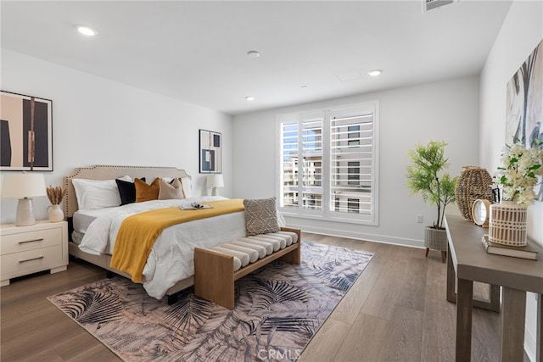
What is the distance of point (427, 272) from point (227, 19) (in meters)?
3.36

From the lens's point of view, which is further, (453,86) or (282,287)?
(453,86)

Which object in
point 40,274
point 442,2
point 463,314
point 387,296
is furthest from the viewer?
point 40,274

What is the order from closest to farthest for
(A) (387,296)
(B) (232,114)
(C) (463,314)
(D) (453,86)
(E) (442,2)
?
(C) (463,314), (E) (442,2), (A) (387,296), (D) (453,86), (B) (232,114)

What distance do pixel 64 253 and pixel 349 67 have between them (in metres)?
4.07

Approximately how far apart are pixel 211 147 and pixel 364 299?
4.12 meters

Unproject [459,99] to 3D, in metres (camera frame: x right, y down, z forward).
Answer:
(2.66, -1.15, 3.54)

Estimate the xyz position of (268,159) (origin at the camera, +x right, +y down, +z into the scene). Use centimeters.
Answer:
(-6, -45, 536)

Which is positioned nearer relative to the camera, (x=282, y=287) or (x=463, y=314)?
(x=463, y=314)

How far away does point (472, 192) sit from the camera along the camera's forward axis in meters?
2.04

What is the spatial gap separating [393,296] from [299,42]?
264 centimetres

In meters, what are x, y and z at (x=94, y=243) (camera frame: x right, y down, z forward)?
(-1.80, 0.64, 2.56)

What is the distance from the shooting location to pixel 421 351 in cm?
162

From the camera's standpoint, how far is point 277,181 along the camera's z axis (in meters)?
5.23

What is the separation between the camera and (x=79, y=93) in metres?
3.32

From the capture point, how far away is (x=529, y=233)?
161 cm

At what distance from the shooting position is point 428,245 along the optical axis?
3324mm

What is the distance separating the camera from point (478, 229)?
1.79m

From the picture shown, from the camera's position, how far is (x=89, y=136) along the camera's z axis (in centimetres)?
343

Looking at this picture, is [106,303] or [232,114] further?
[232,114]

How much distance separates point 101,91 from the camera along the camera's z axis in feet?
11.6

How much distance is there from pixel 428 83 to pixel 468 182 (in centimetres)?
235

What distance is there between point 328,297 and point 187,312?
1.24 m
